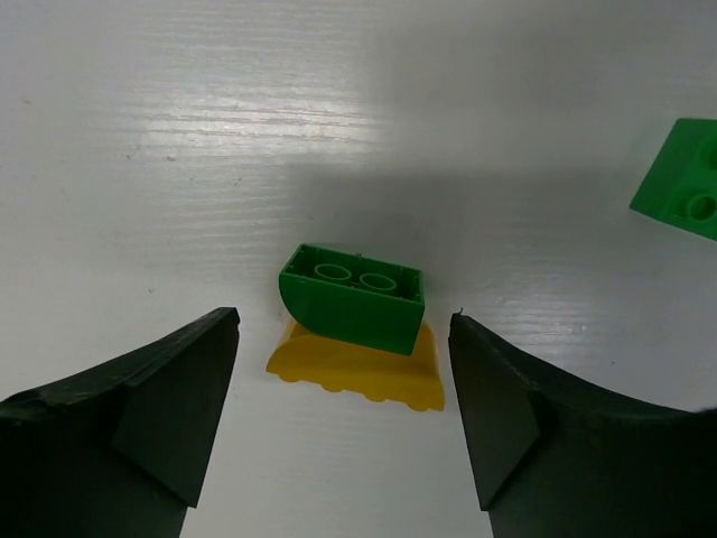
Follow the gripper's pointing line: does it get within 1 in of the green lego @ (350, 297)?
yes

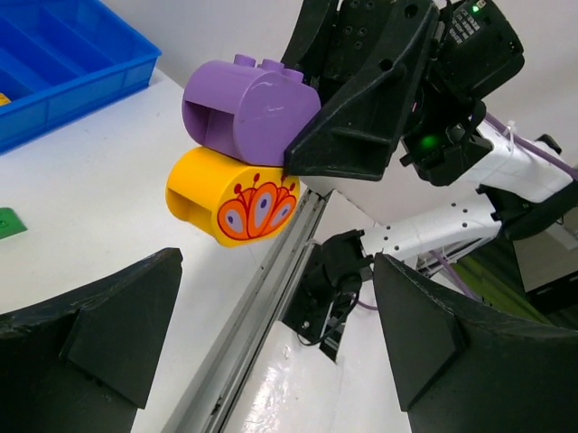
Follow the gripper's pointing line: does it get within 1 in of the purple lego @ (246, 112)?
no

